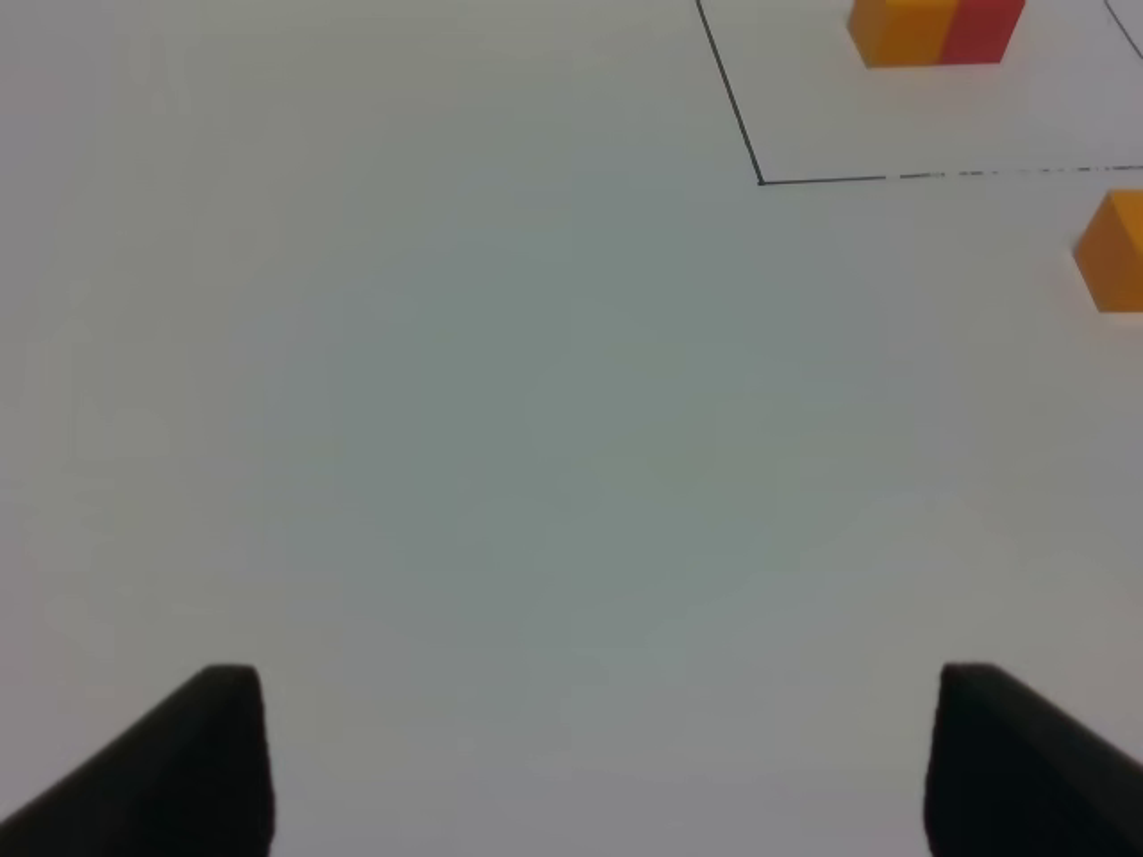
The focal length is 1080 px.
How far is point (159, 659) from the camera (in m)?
0.349
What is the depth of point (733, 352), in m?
0.451
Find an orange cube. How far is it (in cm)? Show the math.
Pixel: (1109, 250)
Endpoints: (1109, 193), (1109, 311)
Size in pixels = 311 - 193 = 118 px
Real size ≈ 5.2 cm
Depth = focal length × real size / size in pixels = 1080 × 5.2 / 118 = 47.6 cm
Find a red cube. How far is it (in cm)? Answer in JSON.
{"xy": [993, 27], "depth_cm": 57.0}
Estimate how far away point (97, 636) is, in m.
0.352
